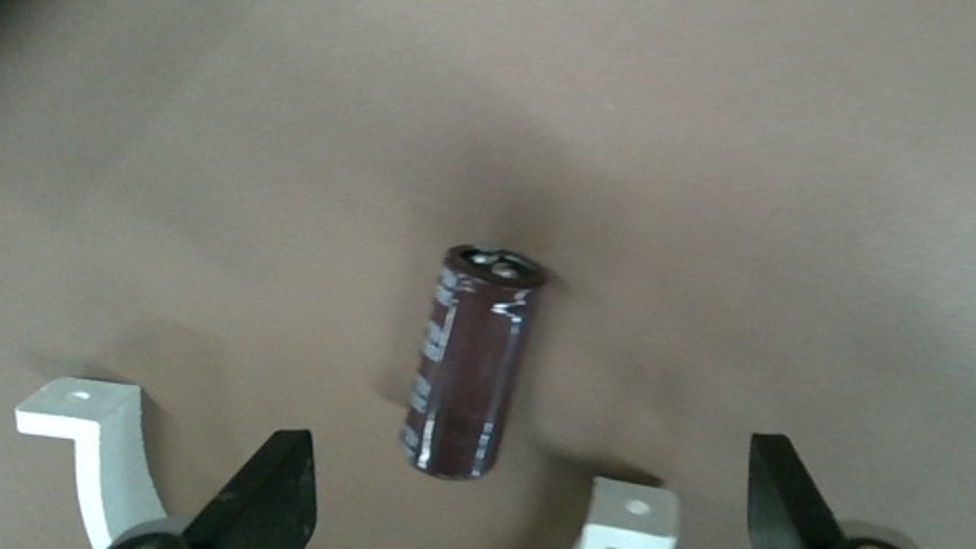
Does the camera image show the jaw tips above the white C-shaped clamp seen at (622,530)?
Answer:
Yes.
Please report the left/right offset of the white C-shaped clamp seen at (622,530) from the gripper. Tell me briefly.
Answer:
2.3 centimeters right.
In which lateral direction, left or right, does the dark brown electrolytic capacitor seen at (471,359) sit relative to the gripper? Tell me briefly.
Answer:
Left!
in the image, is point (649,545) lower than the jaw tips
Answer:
Yes.
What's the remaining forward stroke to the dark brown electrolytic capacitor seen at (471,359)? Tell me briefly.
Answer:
Around 4.0 centimeters forward.
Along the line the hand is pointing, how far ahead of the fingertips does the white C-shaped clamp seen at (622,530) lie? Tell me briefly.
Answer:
Around 4.3 centimeters forward.
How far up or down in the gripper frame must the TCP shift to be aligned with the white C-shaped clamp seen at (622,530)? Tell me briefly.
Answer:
3.8 centimeters down in the wrist view.
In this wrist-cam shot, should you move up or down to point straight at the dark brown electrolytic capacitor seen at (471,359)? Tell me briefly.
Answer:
The gripper should go up.
